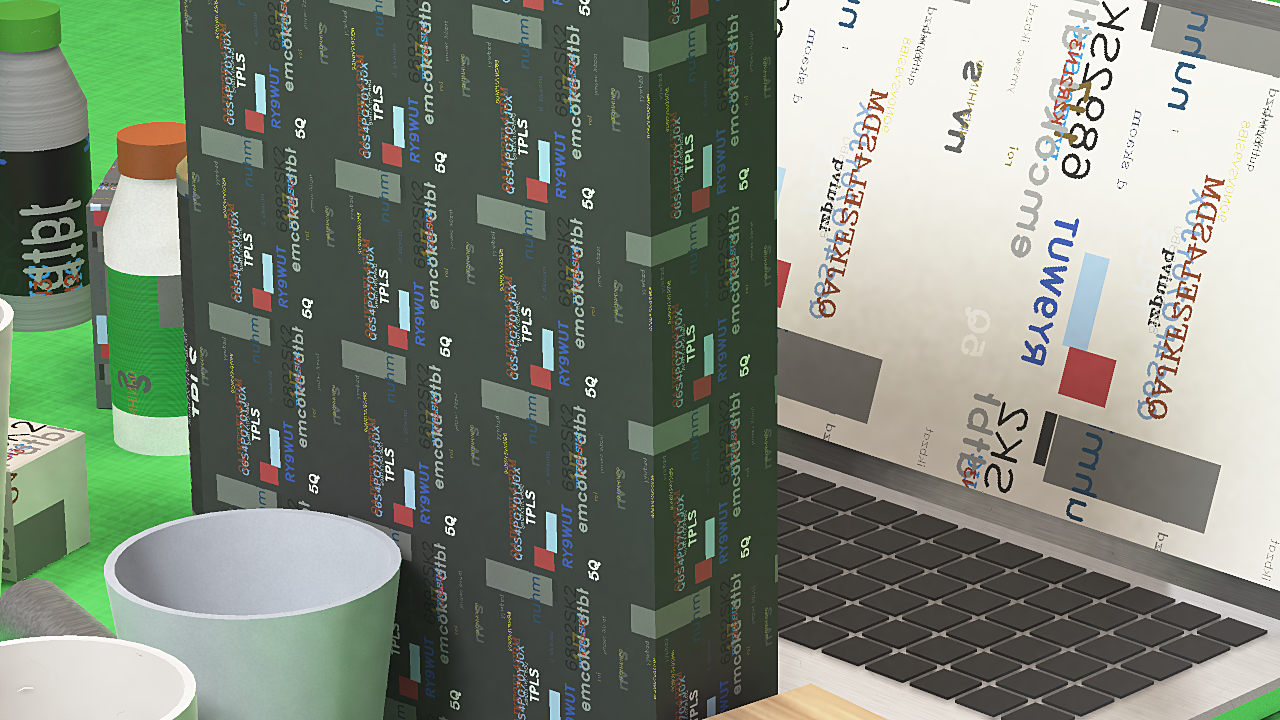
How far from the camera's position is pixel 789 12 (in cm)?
164.5

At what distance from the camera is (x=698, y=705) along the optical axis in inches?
51.52

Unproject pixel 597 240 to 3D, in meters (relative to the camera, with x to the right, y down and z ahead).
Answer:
(-0.012, -0.033, 1.260)

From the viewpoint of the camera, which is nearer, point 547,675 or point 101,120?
point 547,675

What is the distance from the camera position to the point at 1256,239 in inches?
58.94

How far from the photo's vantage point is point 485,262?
129.1cm

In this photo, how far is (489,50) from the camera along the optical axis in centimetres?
126.8

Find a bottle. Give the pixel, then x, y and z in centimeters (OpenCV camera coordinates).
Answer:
(146, 293), at (-17.8, -2.4, 164.6)

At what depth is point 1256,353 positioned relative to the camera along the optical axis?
1.493 meters

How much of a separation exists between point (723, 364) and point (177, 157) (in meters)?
0.408

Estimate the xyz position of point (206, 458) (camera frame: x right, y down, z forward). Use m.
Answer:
(-0.132, 0.030, 1.391)

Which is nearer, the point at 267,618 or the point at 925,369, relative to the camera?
the point at 267,618

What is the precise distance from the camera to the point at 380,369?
4.365ft

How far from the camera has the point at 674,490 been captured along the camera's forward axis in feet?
4.195

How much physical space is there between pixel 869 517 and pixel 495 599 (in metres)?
0.269

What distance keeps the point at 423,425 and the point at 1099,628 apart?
265 mm

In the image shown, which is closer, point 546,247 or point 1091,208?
point 546,247

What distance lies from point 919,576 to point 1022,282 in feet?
0.376
